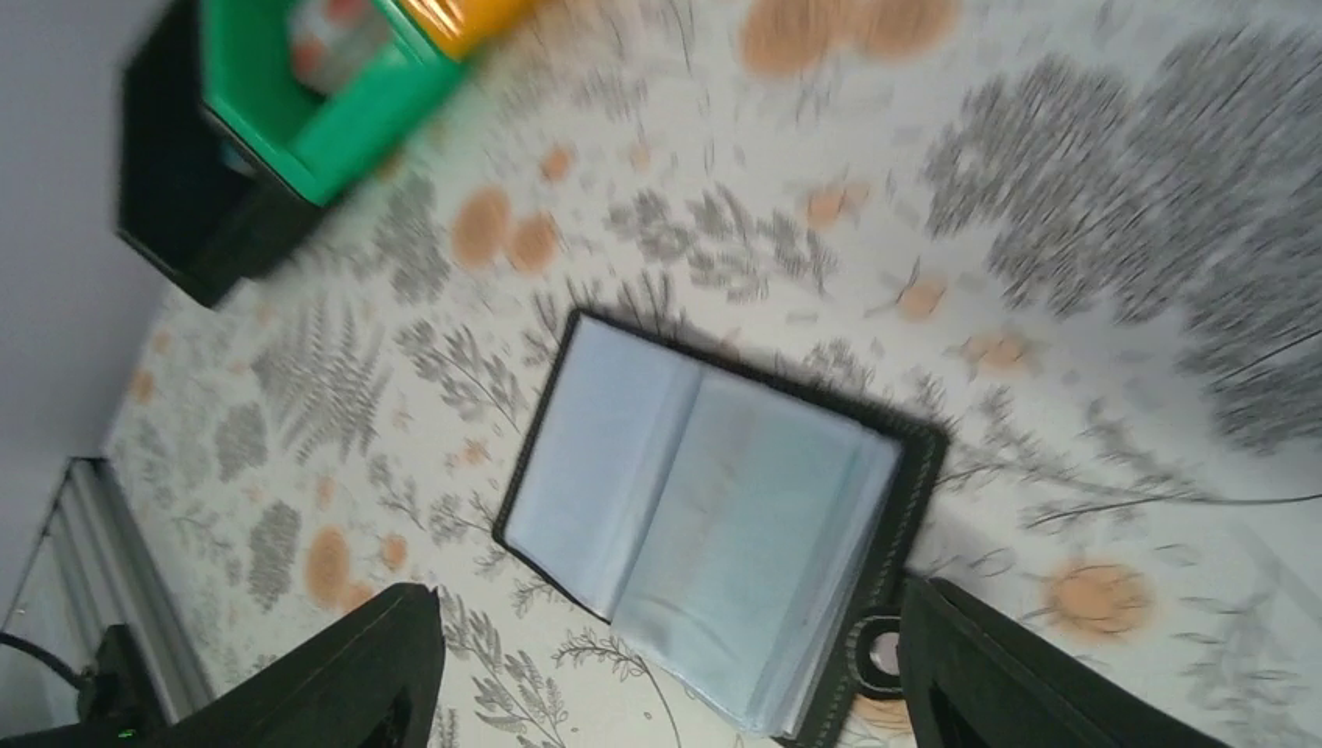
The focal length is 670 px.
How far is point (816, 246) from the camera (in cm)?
22.5
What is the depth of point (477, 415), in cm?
30.5
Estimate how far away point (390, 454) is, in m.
0.337
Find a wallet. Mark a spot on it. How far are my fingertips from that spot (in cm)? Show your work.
Where the fingertips would meet: pixel (677, 618), depth ≈ 9.5 cm
Wallet: pixel (713, 507), depth ≈ 21.5 cm
Forward = object depth − fingertip depth = 21.5 − 9.5 = 12.0 cm
Right of the fingertips ≈ 1.4 cm
Down from the fingertips ≈ 0.7 cm
Distance = √(forward² + right² + down²) = √(12.0² + 1.4² + 0.7²) = 12.1 cm
